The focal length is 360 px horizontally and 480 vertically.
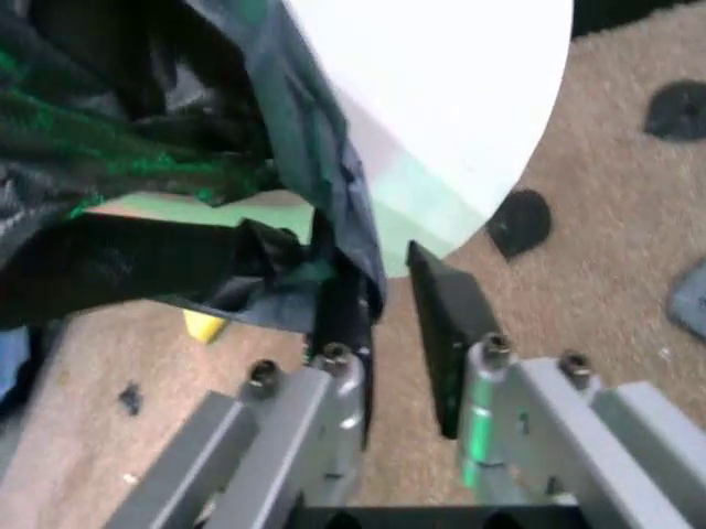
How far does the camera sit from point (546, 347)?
1.040ft

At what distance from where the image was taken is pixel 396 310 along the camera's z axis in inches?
15.78

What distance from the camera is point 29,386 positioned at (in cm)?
61.9

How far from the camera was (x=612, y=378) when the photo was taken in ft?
0.942

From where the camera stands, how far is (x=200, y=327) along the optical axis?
1.604 feet

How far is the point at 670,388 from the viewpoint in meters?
0.268

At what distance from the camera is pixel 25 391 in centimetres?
61.7

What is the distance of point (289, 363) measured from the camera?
44.0 centimetres

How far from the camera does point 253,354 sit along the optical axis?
467mm
